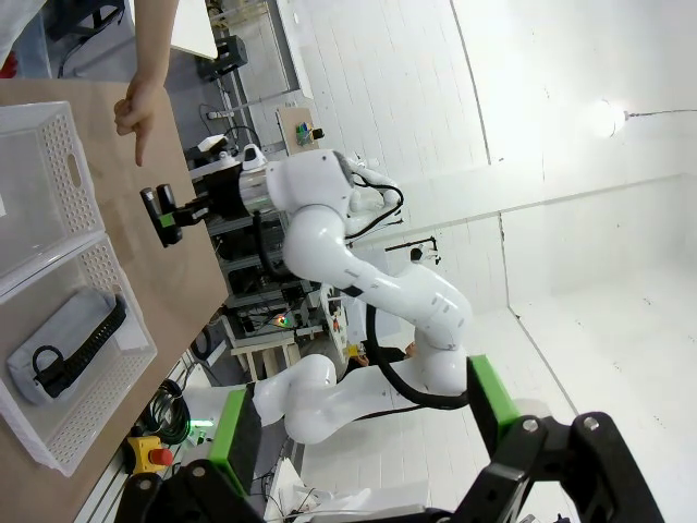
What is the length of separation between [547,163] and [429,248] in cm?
147.0

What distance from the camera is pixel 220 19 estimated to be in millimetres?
2801

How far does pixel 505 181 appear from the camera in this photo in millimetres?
3572

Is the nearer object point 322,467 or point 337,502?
point 337,502

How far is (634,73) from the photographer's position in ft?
9.505

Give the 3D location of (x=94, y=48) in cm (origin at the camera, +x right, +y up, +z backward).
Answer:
(-129.5, 110.9, -148.3)

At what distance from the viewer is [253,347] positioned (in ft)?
8.959

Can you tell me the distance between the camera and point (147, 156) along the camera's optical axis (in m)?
0.775

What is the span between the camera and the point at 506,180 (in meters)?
3.565

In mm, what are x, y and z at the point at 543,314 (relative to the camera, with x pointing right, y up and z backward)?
(2005, -485, -3731)

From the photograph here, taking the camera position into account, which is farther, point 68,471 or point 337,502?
point 337,502

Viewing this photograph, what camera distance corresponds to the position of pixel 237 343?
2.837 metres

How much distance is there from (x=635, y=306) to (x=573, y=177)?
1.447 meters

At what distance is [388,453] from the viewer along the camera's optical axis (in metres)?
2.880

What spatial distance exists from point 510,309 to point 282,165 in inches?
155.75

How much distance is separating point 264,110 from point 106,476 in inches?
136.01

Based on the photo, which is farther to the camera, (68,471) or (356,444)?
(356,444)
